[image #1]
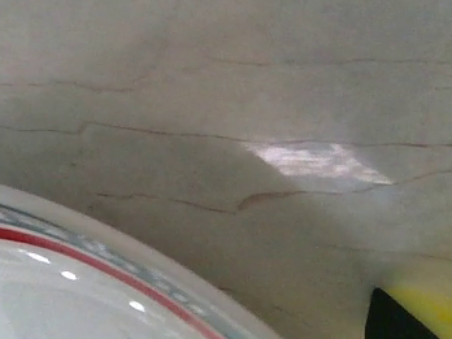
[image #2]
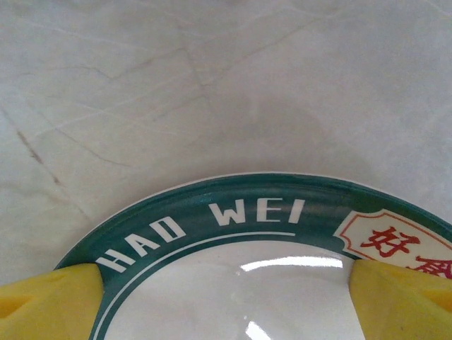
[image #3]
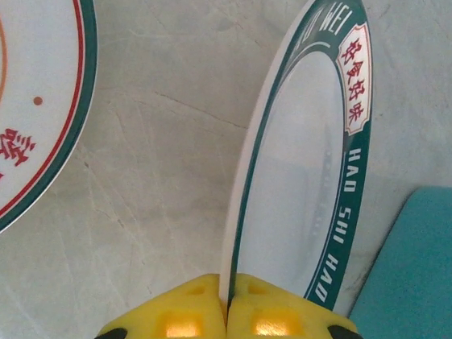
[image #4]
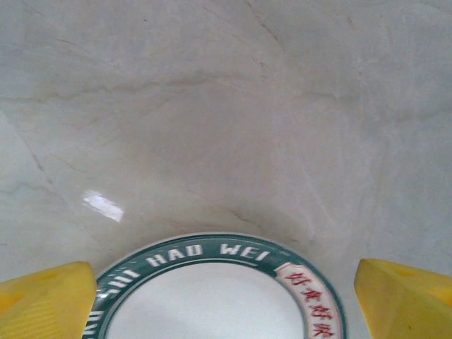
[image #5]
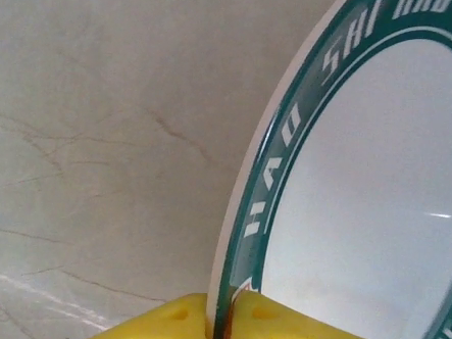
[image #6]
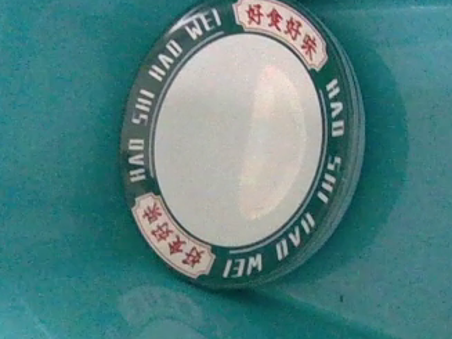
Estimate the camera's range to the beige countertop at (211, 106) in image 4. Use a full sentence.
The depth of the beige countertop at (211, 106) in image 4 is 14.9 cm.
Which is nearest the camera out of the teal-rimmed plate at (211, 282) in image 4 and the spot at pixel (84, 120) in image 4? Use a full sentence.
Between the spot at pixel (84, 120) in image 4 and the teal-rimmed plate at (211, 282) in image 4, the nearer to the camera turns out to be the spot at pixel (84, 120) in image 4.
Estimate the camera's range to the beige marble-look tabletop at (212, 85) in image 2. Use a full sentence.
The camera sees the beige marble-look tabletop at (212, 85) in image 2 at a depth of 7.2 cm.
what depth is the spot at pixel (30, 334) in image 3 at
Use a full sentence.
The depth of the spot at pixel (30, 334) in image 3 is 13.7 cm.
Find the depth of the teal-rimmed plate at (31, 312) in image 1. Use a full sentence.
From where the picture was taken, the teal-rimmed plate at (31, 312) in image 1 is about 13.8 cm away.
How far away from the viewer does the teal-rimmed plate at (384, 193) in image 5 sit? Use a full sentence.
The distance between the lens and the teal-rimmed plate at (384, 193) in image 5 is 15.1 cm.
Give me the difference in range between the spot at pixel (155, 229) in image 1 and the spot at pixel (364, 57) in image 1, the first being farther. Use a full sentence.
The spot at pixel (155, 229) in image 1 is farther from the camera than the spot at pixel (364, 57) in image 1 by 3.3 cm.
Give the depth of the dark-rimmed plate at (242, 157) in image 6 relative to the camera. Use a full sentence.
The dark-rimmed plate at (242, 157) in image 6 lies at roughly 33.8 cm from the camera.
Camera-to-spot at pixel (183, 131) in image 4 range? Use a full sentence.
In camera coordinates, the spot at pixel (183, 131) in image 4 has a depth of 15.0 cm.
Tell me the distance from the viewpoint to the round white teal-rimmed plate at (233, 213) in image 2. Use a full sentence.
The round white teal-rimmed plate at (233, 213) in image 2 lies at roughly 8.5 cm from the camera.
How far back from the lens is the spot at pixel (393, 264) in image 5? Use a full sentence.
Relative to the camera, the spot at pixel (393, 264) in image 5 sits at a depth of 16.5 cm.
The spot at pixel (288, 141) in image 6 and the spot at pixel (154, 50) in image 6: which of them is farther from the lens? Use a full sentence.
Of the pair the spot at pixel (288, 141) in image 6 and the spot at pixel (154, 50) in image 6, the one farther out is the spot at pixel (154, 50) in image 6.
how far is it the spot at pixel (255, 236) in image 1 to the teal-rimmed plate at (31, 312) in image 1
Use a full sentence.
The direct distance between the spot at pixel (255, 236) in image 1 and the teal-rimmed plate at (31, 312) in image 1 works out to 7.5 cm.
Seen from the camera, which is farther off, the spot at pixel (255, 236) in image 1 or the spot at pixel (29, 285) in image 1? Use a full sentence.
Ranking the spot at pixel (255, 236) in image 1 and the spot at pixel (29, 285) in image 1 by depth, the farther comes out as the spot at pixel (29, 285) in image 1.
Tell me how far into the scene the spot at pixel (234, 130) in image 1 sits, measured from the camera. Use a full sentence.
From where the picture was taken, the spot at pixel (234, 130) in image 1 is about 8.8 cm away.
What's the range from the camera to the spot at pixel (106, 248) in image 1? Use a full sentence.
The camera is separated from the spot at pixel (106, 248) in image 1 by 11.4 cm.
